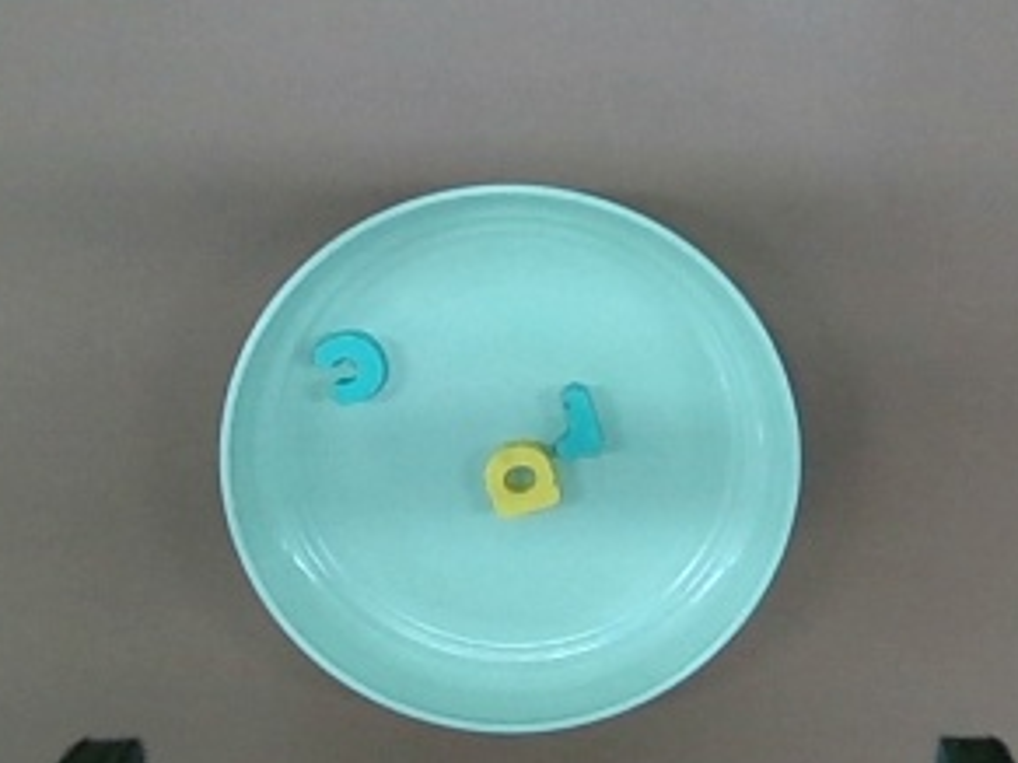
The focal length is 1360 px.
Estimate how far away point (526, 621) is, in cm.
49.6
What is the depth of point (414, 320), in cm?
47.3
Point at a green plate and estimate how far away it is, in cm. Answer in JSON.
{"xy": [467, 617], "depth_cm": 49.5}
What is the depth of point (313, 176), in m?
0.47
